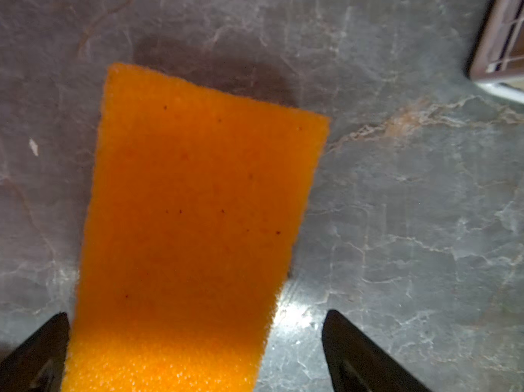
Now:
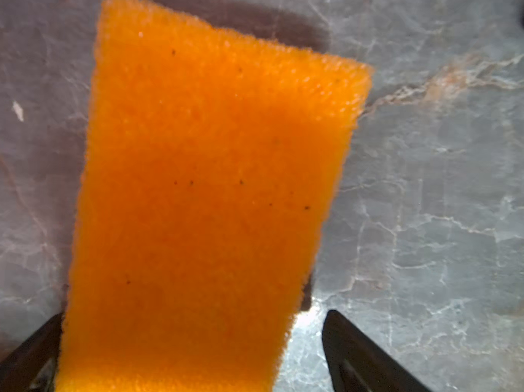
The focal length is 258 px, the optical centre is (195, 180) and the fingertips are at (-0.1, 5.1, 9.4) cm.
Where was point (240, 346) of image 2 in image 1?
[223, 352]
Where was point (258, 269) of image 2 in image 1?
[238, 285]
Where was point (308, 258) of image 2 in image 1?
[280, 276]
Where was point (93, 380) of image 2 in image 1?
[94, 383]
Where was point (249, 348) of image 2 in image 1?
[230, 355]
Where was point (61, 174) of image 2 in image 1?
[69, 200]
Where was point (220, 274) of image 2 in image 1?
[205, 289]
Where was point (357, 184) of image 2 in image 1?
[328, 208]
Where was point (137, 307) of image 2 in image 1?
[133, 317]
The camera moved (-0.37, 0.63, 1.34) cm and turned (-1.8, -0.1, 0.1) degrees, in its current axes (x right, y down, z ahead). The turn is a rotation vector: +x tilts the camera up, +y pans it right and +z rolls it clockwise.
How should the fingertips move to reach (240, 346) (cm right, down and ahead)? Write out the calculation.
Same point in image 1: (223, 352)
Lens distortion: small
With the camera's turn undone = (223, 352) rotated by (1.8, 0.1, -0.1) degrees = (223, 341)
Disparity in x = 223 − 240 = -17 px
Pixels from centre = 223 − 195 = 28 px
Depth = (focal length × move right − pixels from centre × move ahead) ÷ disparity = (258 × (-0.37) − 28 × 1.34) ÷ (-17) = (-95.46 − 37.52) ÷ (-17) = -132.98 ÷ (-17) = 7.8 cm
Right of the camera ≈ 1.3 cm
Down from the camera ≈ 4.7 cm
Offset = (right, down, depth) − fingertips = (1.3, 4.7, 7.8) − (-0.1, 5.1, 9.4) = (1.4, -0.4, -1.6) cm
Between the fingers? maybe
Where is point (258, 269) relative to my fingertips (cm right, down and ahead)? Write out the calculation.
Same point in image 1: (238, 285)
Lens distortion: small
With the camera's turn undone = (238, 285) rotated by (1.8, 0.1, -0.1) degrees = (238, 276)
Disparity in x = 238 − 258 = -20 px
Pixels from centre = 238 − 195 = 43 px
Depth = (focal length × move right − pixels from centre × move ahead) ÷ disparity = (258 × (-0.37) − 43 × 1.34) ÷ (-20) = (-95.46 − 57.62) ÷ (-20) = -153.08 ÷ (-20) = 7.7 cm
Right of the camera ≈ 1.8 cm
Down from the camera ≈ 2.5 cm
Offset = (right, down, depth) − fingertips = (1.8, 2.5, 7.7) − (-0.1, 5.1, 9.4) = (1.9, -2.6, -1.7) cm
Between the fingers? no
